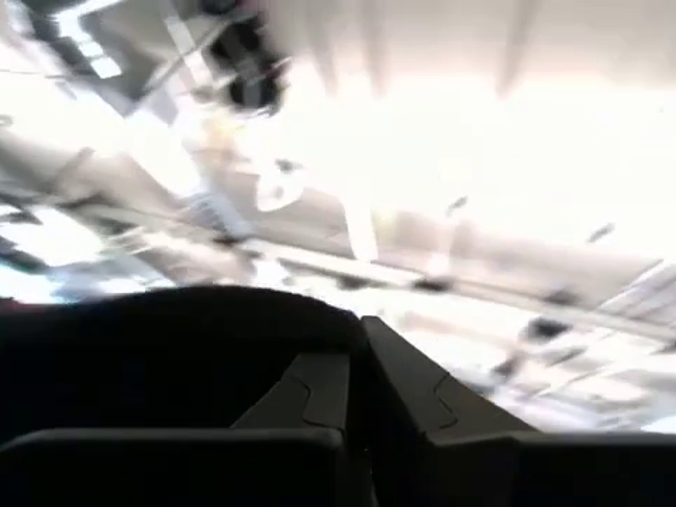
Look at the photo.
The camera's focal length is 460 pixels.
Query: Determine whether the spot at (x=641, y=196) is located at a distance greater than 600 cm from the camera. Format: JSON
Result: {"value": false}
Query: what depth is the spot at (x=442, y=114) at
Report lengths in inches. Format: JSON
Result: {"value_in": 90.1}
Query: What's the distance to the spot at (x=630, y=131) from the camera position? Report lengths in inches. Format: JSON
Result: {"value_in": 83.6}
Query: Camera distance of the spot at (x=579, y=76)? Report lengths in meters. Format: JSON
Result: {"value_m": 1.923}
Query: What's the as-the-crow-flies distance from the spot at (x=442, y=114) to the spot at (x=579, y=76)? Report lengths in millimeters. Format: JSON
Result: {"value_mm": 595}
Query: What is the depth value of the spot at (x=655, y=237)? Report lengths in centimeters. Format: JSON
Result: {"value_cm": 276.5}
